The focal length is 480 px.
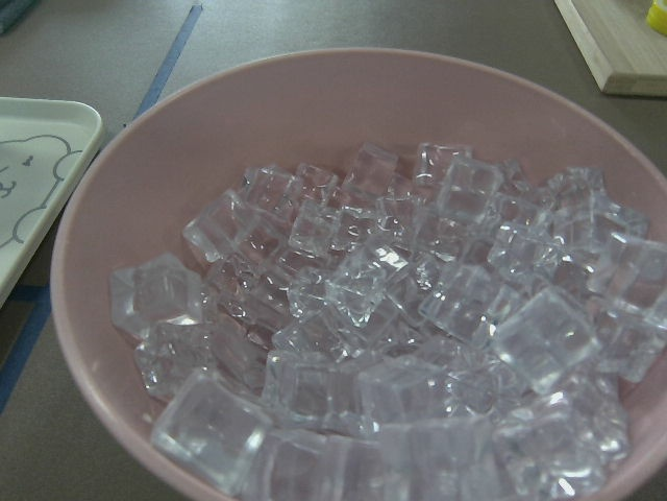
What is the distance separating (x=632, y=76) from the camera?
368mm

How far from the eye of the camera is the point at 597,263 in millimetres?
187

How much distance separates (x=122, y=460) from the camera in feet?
0.665

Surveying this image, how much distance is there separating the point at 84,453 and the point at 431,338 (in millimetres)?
154

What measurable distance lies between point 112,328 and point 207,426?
0.056m

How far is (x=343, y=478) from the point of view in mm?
134

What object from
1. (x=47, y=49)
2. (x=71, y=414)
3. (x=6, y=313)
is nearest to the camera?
(x=71, y=414)

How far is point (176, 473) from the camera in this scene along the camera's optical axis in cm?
11.4

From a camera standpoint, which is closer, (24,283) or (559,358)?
(559,358)

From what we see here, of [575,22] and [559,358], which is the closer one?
[559,358]

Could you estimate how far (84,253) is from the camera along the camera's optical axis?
16.9 centimetres

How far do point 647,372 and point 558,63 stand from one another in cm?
33.1

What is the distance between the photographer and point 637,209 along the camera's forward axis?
0.194m

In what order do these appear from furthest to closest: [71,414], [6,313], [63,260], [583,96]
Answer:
[583,96], [6,313], [71,414], [63,260]

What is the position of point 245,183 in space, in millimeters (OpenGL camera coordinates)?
(-44, 34, -238)

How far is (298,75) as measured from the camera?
23.2cm

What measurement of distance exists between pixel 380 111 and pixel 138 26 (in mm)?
300

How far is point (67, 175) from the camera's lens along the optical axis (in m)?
0.292

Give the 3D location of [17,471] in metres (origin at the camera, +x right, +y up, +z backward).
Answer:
(-0.131, -0.090, -0.199)

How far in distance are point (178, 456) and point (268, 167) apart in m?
0.149

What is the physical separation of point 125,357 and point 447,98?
7.08 inches

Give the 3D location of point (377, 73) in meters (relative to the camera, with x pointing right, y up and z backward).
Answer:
(0.021, 0.087, -0.234)

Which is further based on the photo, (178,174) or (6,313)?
(6,313)
